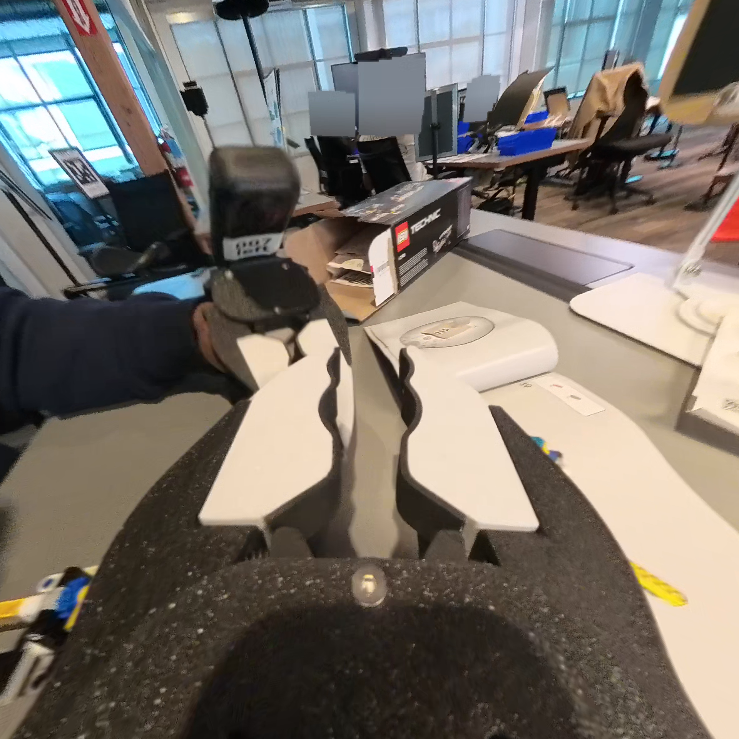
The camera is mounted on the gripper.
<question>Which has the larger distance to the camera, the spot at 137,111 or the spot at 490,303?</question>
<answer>the spot at 137,111</answer>
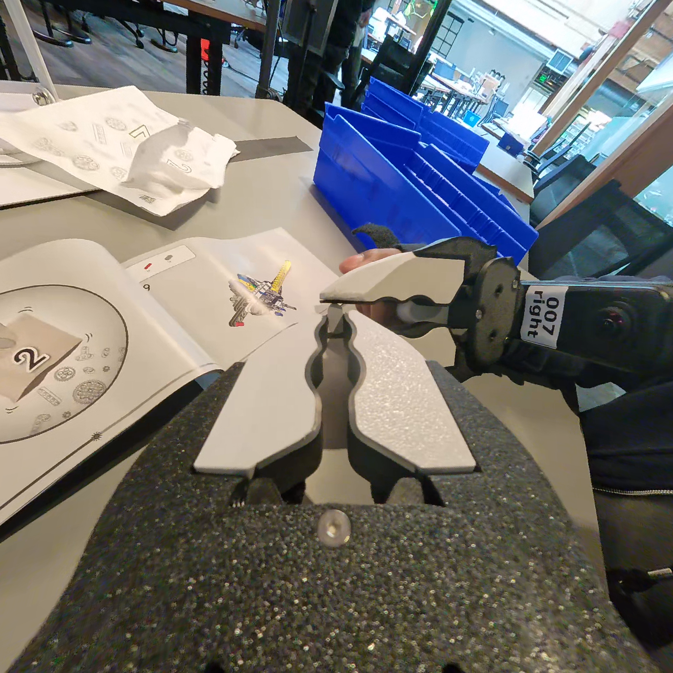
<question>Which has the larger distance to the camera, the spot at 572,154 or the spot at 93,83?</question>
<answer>the spot at 572,154</answer>
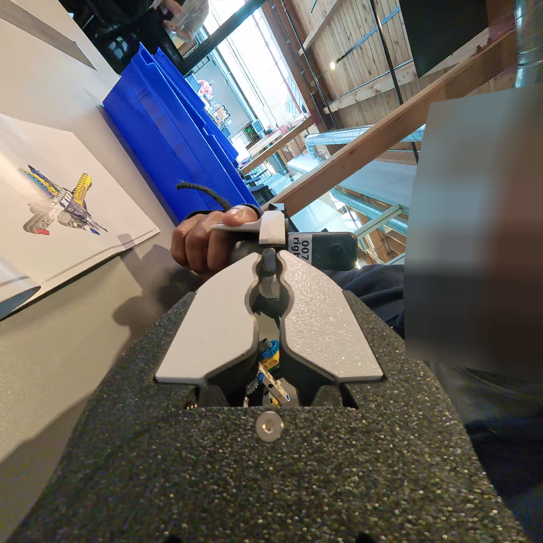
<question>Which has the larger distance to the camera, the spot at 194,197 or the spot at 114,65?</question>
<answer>the spot at 114,65</answer>
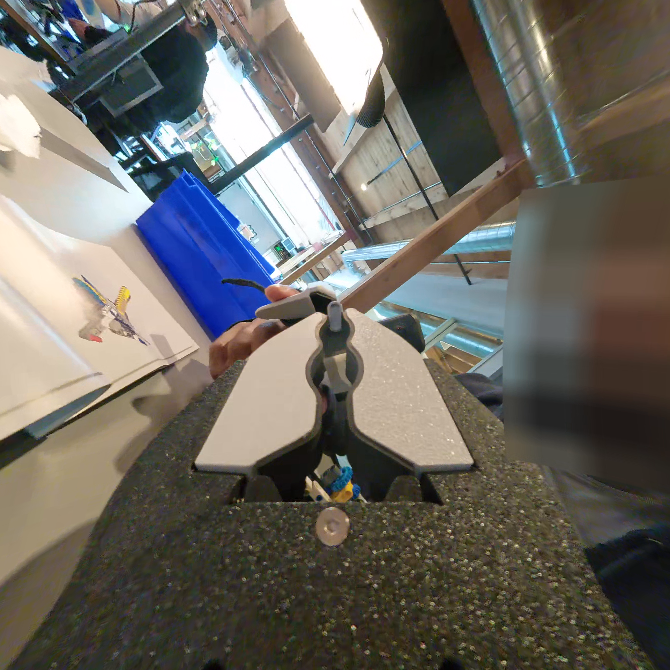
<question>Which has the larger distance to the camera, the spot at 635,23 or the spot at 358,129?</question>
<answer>the spot at 358,129</answer>
